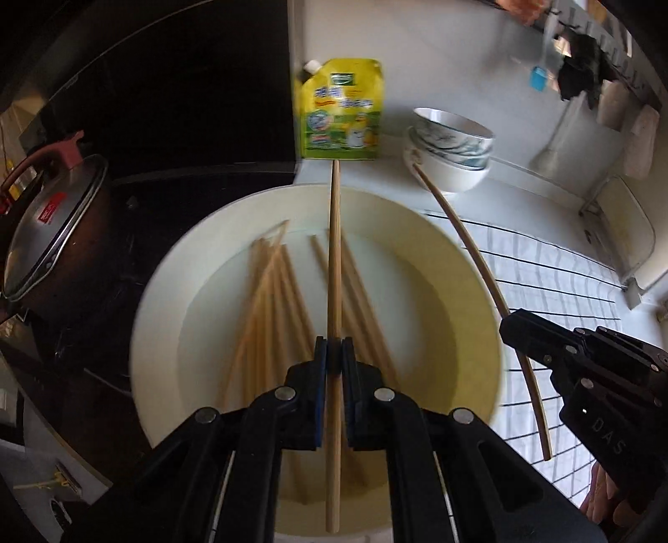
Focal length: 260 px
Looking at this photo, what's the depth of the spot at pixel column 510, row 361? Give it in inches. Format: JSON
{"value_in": 8.9}

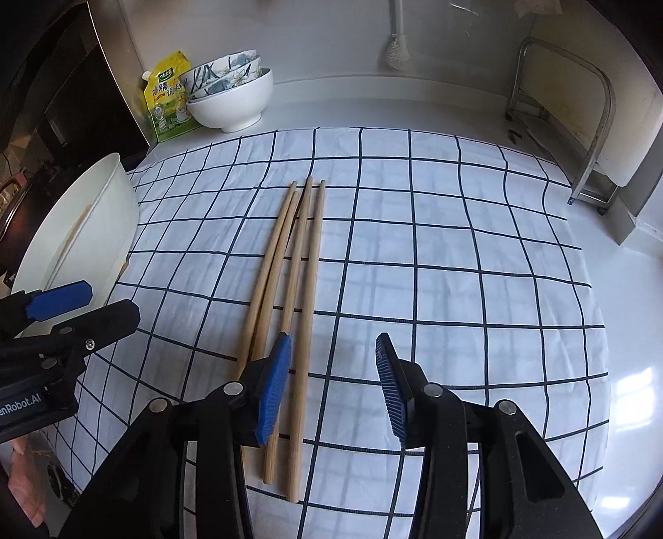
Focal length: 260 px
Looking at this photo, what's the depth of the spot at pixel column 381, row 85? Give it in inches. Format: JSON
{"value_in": 12.1}

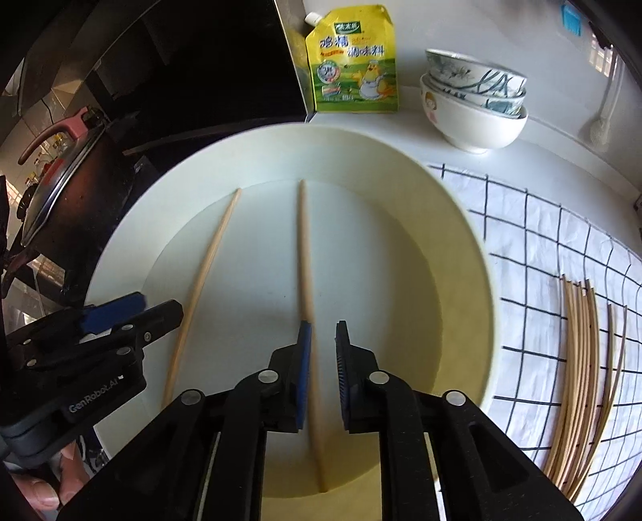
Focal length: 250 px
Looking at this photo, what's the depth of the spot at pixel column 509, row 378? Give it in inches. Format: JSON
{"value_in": 5.2}

